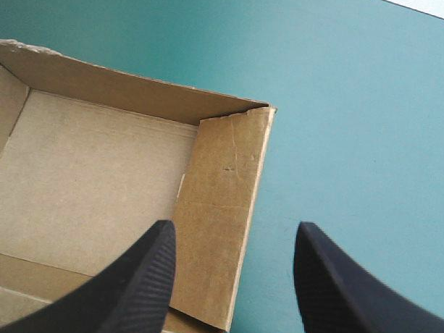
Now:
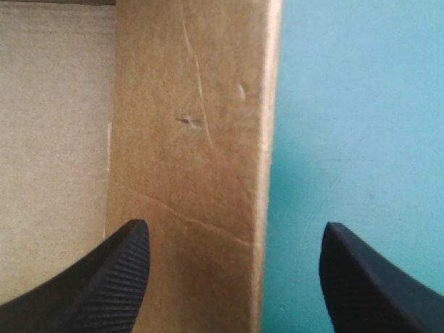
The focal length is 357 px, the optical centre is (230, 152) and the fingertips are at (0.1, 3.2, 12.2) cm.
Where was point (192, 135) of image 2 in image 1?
[229, 174]
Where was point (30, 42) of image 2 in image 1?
[145, 133]
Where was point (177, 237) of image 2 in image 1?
[215, 216]
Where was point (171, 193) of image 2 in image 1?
[215, 199]
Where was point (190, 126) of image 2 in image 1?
[229, 171]
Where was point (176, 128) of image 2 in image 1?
[222, 172]
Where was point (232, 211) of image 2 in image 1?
[242, 198]
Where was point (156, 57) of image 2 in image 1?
[217, 146]
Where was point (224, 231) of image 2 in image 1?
[237, 206]
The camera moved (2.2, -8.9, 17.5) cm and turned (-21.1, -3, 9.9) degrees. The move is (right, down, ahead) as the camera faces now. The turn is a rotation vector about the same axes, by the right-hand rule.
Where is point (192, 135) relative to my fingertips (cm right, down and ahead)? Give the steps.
Same point in image 1: (229, 174)
Lens distortion: small
Without the rotation = (229, 174) rotated by (21.1, 3, -9.9) degrees = (240, 38)
Shift in y = 38 - 135 = -97 px
Pixels from centre = 38 - 152 = -114 px
Depth = (focal length * move down - pixels from centre * move ahead) / shift = (357 * (-8.9) - (-114) * 17.5) / (-97) = (-3177.3 - (-1995)) / (-97) = -1182.3 / (-97) = 12.2 cm
Right of the camera = (x - centre x) * depth / focal length = (192 - 230) * 12.2 / 357 = -1.3 cm
Down from the camera = (y - centre y) * depth / focal length = (135 - 152) * 12.2 / 357 = -0.6 cm
Offset = (right, down, depth) - fingertips = (-1.3, -0.6, 12.2) - (0.1, 3.2, 12.2) = (-1.4, -3.8, 0.0) cm
Is that point where the fingertips would close? no
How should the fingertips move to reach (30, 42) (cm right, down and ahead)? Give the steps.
Same point in image 1: (145, 133)
Lens distortion: small
Without the rotation = (145, 133) rotated by (21.1, 3, -9.9) degrees = (144, 9)
Shift in x = 144 - 30 = 114 px
Pixels from centre = 144 - 230 = -86 px
Depth = (focal length * move right - pixels from centre * move ahead) / shift = (357 * 2.2 - (-86) * 17.5) / 114 = (785.4 - (-1505)) / 114 = 2290.4 / 114 = 20.1 cm
Right of the camera = (x - centre x) * depth / focal length = (30 - 230) * 20.1 / 357 = -11.3 cm
Down from the camera = (y - centre y) * depth / focal length = (42 - 152) * 20.1 / 357 = -6.2 cm
Offset = (right, down, depth) - fingertips = (-11.3, -6.2, 20.1) - (0.1, 3.2, 12.2) = (-11.4, -9.4, 7.9) cm
Is that point where the fingertips would close? no
